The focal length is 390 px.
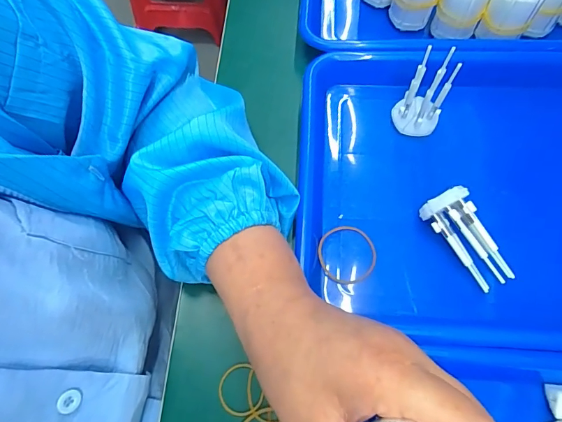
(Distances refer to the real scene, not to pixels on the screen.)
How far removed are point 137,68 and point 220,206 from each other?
10.3 centimetres

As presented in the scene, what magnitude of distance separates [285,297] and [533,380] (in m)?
0.187

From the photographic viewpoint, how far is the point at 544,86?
0.360 metres

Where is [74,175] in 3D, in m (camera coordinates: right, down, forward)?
(-0.112, -0.019, 0.211)

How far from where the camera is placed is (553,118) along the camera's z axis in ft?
1.218

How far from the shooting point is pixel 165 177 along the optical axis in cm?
24.7

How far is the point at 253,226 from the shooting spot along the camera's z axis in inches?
9.88

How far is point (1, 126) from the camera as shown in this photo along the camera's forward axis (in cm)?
19.6

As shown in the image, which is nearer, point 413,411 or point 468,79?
point 413,411

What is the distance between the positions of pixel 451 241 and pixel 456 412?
0.159m

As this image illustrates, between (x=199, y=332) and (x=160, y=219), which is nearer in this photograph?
(x=160, y=219)

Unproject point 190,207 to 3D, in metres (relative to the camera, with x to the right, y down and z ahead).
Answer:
(-0.059, -0.002, 0.255)

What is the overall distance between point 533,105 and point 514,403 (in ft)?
0.851

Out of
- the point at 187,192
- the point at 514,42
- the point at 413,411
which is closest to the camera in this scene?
the point at 413,411

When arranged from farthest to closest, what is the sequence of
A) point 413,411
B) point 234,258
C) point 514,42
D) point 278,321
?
point 514,42
point 234,258
point 278,321
point 413,411

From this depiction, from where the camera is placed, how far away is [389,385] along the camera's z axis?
0.168 m

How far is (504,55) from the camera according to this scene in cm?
35.1

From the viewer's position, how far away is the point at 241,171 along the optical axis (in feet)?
0.835

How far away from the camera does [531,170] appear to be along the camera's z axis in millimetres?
392

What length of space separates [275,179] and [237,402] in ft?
0.520

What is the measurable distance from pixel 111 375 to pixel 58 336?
0.161ft

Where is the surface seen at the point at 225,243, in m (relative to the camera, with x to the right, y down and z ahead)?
(-0.034, 0.020, 0.242)

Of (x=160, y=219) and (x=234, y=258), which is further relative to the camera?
(x=160, y=219)
